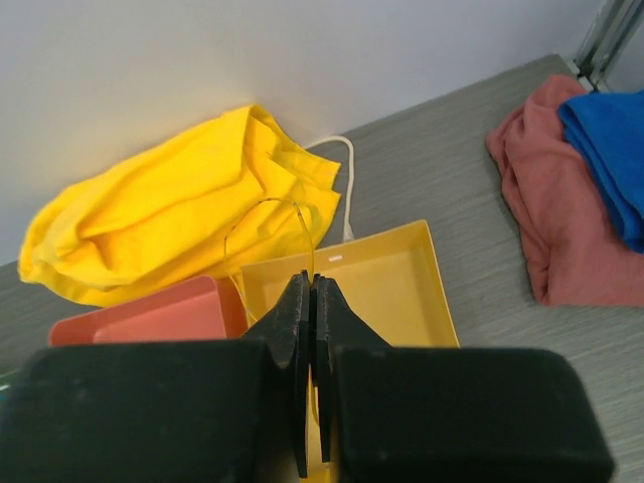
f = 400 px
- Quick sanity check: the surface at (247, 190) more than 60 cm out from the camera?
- no
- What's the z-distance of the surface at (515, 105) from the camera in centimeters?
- 45.8 cm
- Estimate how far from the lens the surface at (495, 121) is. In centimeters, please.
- 45.5 cm
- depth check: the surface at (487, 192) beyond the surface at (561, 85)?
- yes
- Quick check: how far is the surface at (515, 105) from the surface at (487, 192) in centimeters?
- 12.1 cm
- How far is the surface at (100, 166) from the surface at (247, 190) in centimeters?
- 17.7 cm
